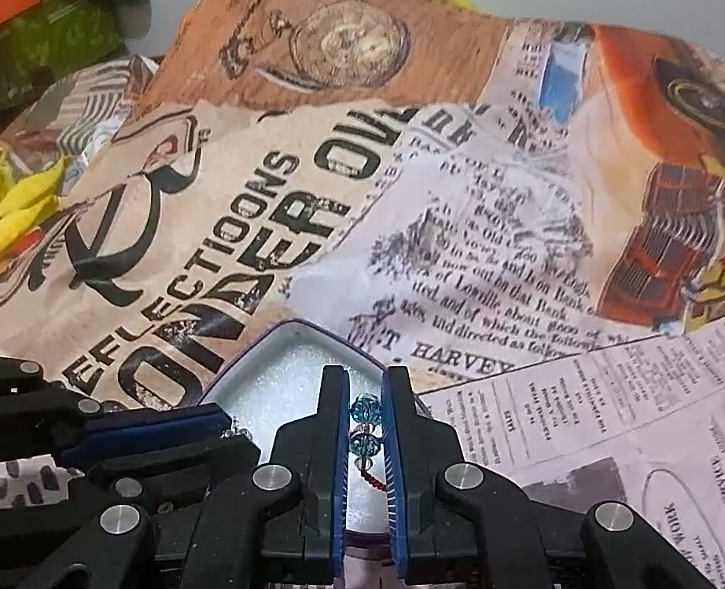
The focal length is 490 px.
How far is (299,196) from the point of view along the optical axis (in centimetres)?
27.7

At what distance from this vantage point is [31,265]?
25.0cm

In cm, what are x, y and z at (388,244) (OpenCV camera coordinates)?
(1.3, -2.5, 23.9)

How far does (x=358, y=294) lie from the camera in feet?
0.741

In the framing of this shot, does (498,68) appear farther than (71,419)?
Yes

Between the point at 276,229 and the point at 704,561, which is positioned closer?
the point at 704,561

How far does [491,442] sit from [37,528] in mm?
162

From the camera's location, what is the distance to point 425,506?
0.075 meters

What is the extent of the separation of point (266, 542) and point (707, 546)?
0.174 metres

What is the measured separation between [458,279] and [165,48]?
5.425 feet

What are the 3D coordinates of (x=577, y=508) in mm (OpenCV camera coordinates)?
(81, 82, 159)

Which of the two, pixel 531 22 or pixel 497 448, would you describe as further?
pixel 531 22

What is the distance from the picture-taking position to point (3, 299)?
9.33 inches

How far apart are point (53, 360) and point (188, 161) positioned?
15.1 centimetres

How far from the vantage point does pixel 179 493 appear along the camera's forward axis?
0.376ft

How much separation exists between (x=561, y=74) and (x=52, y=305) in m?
0.557

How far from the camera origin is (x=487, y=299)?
0.769 feet

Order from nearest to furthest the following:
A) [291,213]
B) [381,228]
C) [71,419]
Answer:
1. [71,419]
2. [381,228]
3. [291,213]

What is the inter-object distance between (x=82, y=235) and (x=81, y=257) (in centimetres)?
1.9

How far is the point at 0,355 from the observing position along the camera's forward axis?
0.192m

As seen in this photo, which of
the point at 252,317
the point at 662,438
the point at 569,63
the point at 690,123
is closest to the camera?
the point at 662,438

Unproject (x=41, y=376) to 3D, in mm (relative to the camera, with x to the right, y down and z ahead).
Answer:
(-102, 28, 130)

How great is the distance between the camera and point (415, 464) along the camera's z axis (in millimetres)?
85
